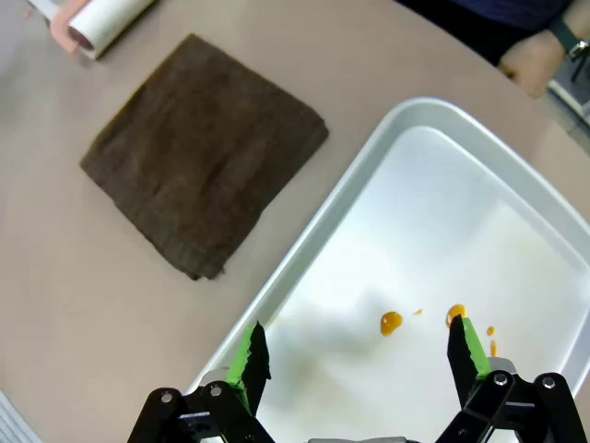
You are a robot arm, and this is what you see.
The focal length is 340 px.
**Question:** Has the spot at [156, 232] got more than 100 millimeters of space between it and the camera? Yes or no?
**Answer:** yes

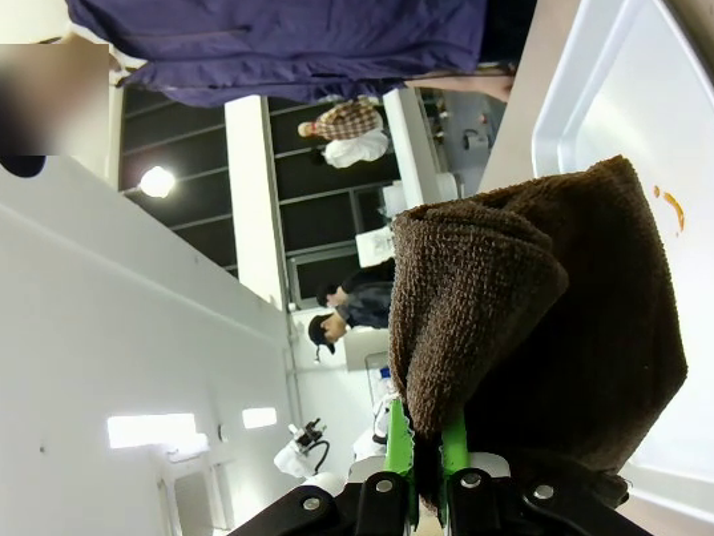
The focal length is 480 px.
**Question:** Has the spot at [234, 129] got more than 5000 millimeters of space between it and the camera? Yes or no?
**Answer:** yes

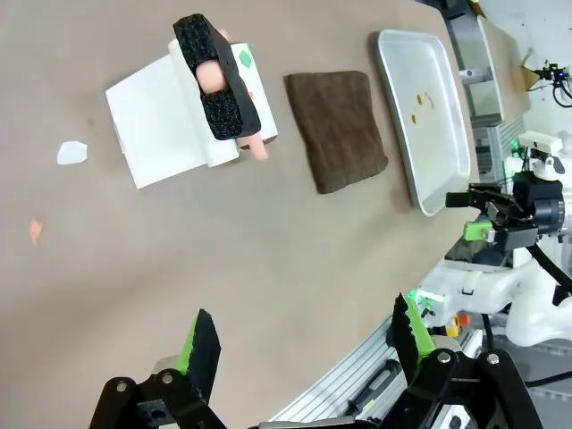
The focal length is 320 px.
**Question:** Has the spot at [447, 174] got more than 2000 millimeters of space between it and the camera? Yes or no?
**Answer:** no

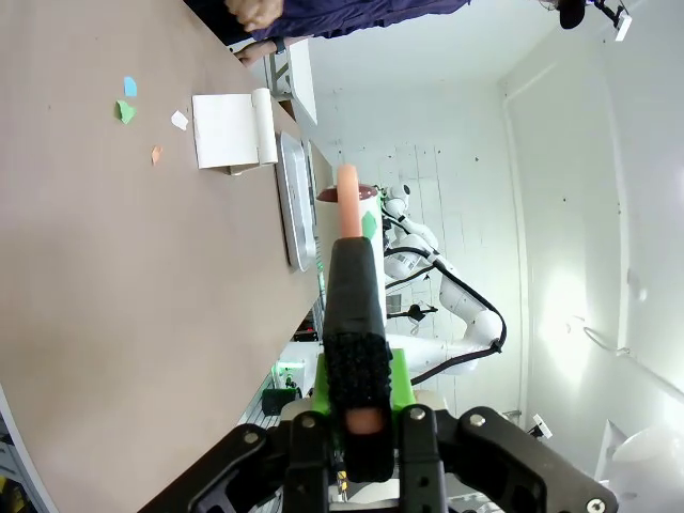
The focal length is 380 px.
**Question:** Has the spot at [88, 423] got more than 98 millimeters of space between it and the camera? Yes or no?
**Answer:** yes

